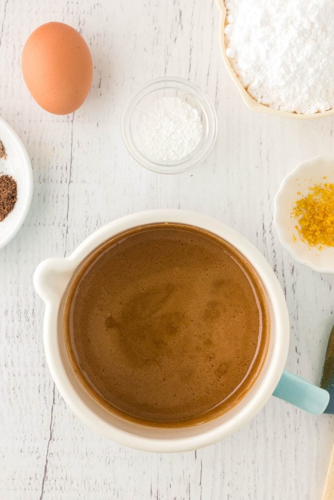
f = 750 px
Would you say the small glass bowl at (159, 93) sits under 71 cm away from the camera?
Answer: Yes.
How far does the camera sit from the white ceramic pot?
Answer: 43.2 cm from the camera.
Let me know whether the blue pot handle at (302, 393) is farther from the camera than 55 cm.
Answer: No.
